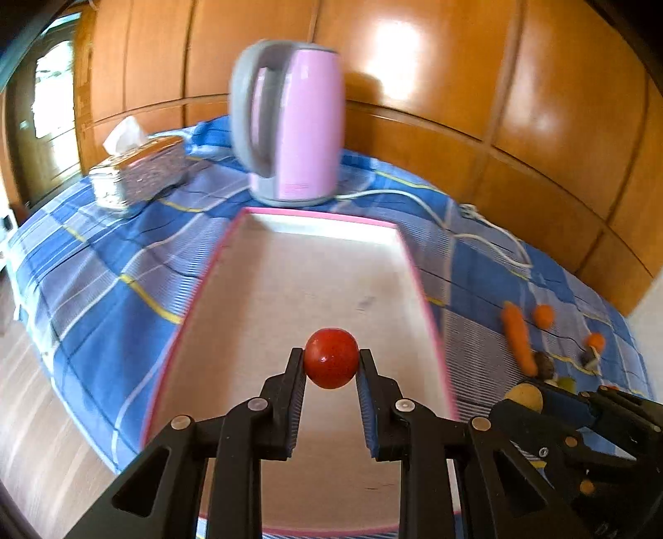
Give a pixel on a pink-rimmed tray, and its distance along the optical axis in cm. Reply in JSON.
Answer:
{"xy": [315, 282], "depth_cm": 24.6}

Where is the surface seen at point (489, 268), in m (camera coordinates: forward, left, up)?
(0.318, -0.234, 0.030)

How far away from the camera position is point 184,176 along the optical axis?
0.400m

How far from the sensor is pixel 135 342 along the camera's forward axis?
0.166 meters

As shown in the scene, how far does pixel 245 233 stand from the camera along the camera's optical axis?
278 mm

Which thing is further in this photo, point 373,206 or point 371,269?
point 373,206

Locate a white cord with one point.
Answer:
(478, 237)

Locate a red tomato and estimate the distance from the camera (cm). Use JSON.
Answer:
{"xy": [332, 358], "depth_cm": 10.3}

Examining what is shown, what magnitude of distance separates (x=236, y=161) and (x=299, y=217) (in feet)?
1.003

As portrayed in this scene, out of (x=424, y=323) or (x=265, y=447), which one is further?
(x=424, y=323)

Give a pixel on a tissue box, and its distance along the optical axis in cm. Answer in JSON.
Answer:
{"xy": [136, 170], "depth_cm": 28.2}

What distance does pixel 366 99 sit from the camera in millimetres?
395

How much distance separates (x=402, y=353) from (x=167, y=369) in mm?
178

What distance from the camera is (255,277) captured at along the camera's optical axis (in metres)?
0.239

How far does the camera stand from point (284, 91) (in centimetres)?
23.5

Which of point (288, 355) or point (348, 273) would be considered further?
point (348, 273)

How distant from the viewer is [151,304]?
0.644 feet

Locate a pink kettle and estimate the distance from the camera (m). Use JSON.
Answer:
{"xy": [294, 125], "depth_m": 0.268}

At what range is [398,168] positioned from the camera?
456mm

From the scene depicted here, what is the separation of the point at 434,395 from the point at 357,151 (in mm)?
477

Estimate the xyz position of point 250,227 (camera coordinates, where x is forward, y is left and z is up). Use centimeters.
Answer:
(28.8, 9.4, 7.3)

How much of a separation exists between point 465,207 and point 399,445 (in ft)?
1.695
